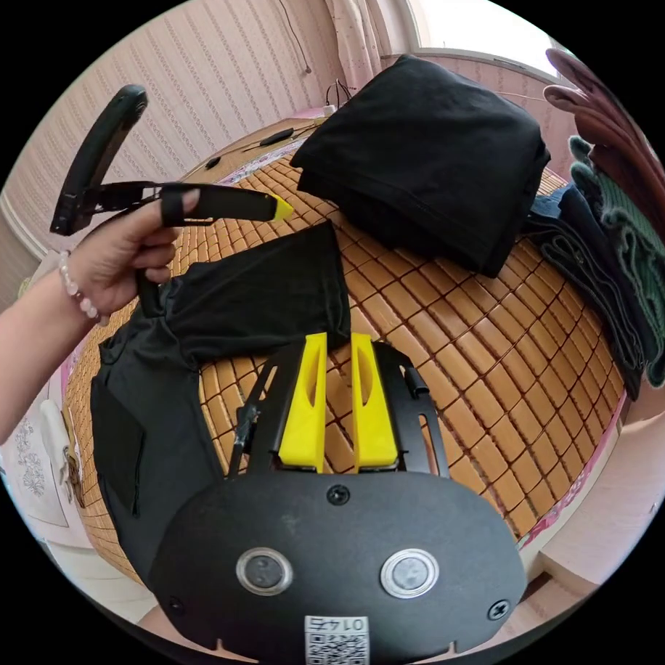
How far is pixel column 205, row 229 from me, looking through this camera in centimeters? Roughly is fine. 40
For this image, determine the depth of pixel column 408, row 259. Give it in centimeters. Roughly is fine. 22
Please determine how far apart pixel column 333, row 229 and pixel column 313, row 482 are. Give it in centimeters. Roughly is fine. 29
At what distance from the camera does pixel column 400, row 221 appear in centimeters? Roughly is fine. 18
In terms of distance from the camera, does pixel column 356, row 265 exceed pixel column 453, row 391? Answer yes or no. yes
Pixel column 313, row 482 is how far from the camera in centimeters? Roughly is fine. 5
